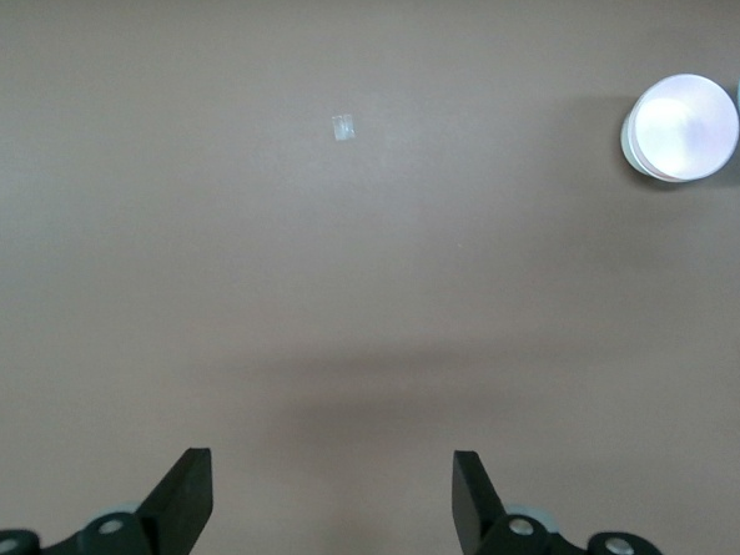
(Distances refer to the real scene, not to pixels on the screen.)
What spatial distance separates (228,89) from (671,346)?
661mm

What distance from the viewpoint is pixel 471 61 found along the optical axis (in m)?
0.601

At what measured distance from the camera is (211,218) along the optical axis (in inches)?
24.84

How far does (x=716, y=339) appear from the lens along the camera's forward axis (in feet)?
2.055

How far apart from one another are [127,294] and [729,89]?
808mm

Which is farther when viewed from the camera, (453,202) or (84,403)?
(84,403)

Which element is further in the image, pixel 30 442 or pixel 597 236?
pixel 30 442

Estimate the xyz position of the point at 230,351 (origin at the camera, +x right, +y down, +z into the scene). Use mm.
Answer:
(-189, 99, 649)

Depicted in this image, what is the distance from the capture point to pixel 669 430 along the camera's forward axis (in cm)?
64.0

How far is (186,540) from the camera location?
0.427 feet

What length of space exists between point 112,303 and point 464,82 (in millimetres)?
545

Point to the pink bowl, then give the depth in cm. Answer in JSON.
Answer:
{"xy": [684, 125], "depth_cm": 58.0}

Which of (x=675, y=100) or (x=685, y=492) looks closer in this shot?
(x=675, y=100)

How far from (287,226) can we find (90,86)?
31.2cm

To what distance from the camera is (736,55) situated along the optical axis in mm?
590

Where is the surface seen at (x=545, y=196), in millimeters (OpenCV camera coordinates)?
(222, -103, 615)

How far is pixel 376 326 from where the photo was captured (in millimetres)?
639

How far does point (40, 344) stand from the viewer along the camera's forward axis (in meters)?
0.657
